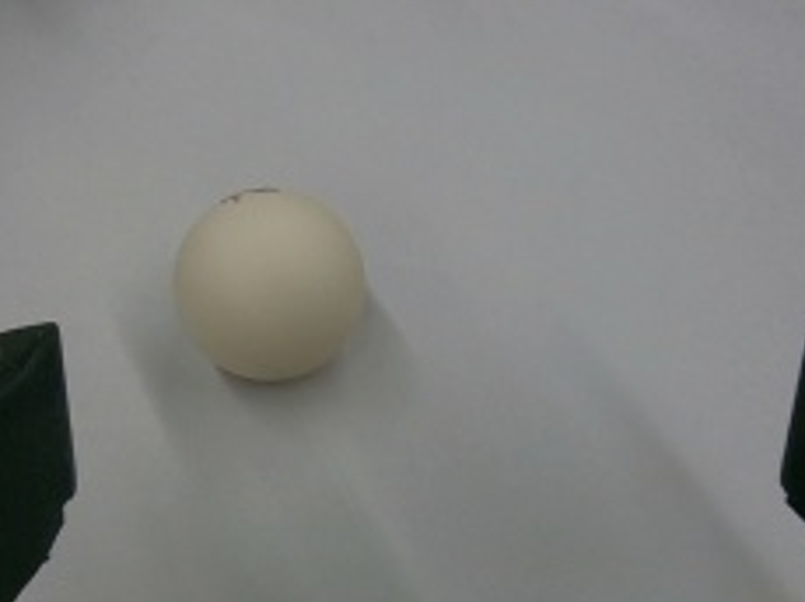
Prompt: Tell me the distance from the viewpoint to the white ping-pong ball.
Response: about 14.3cm

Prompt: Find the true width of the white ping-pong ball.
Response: about 3.8cm

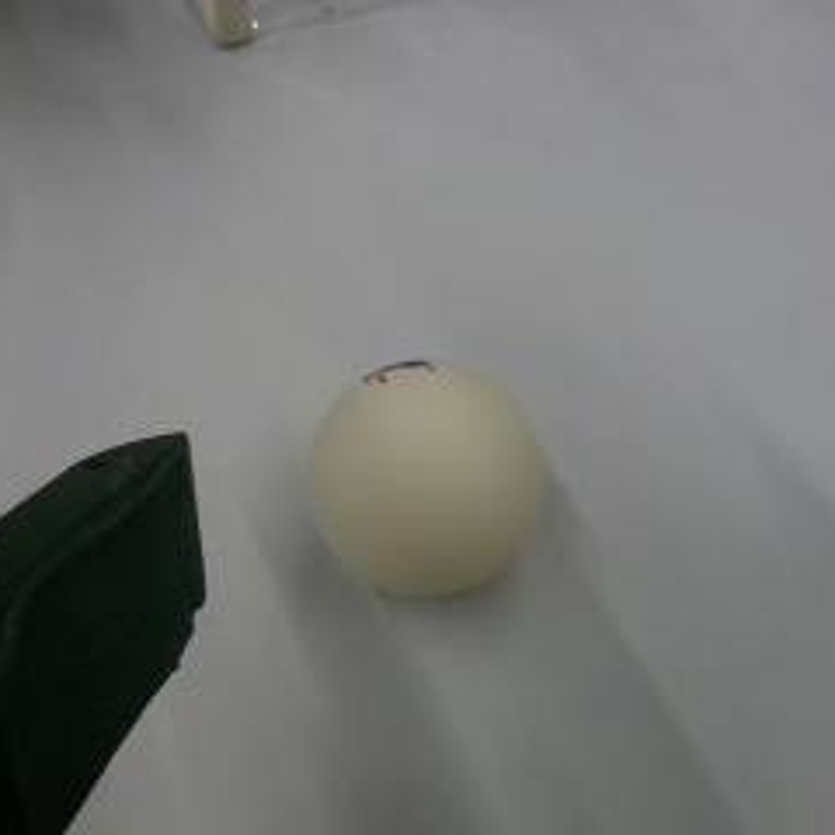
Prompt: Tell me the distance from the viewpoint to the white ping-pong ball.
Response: about 11.3cm

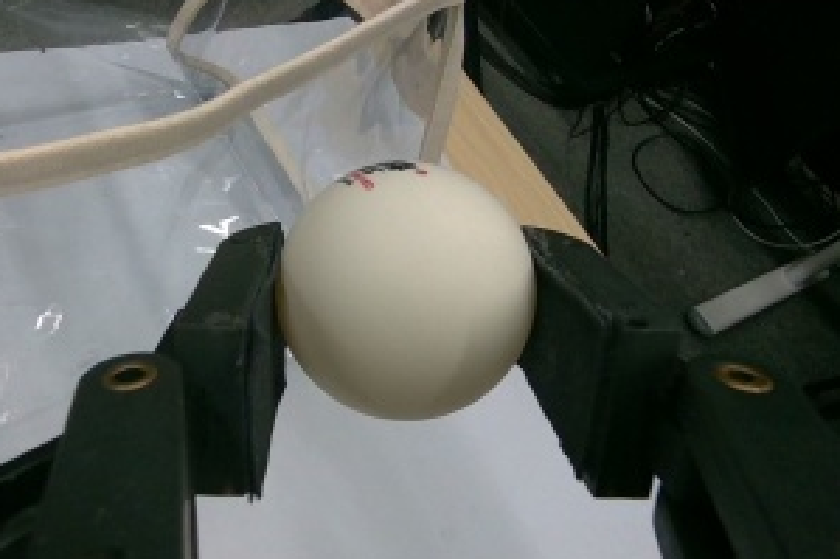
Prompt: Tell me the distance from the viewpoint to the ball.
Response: about 8.1cm

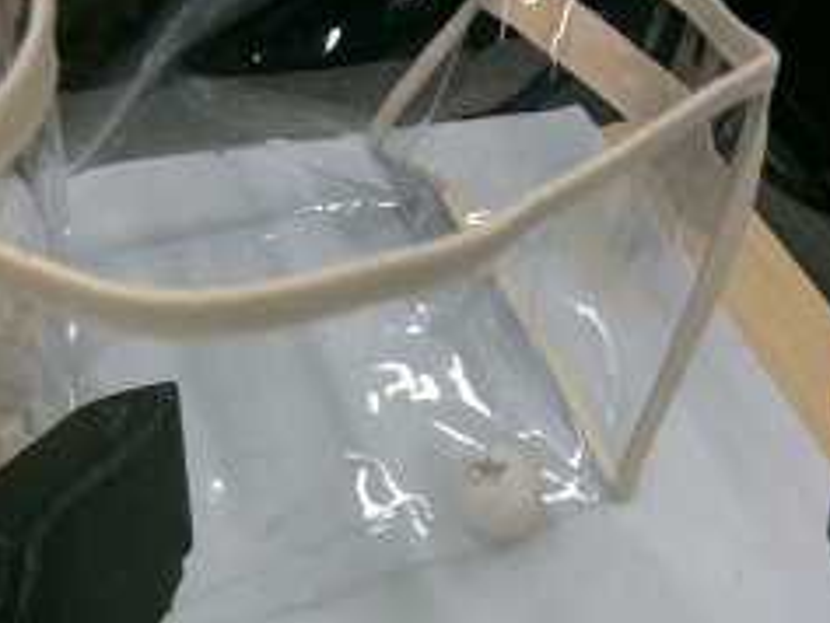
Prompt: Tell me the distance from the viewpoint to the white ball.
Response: about 31.7cm

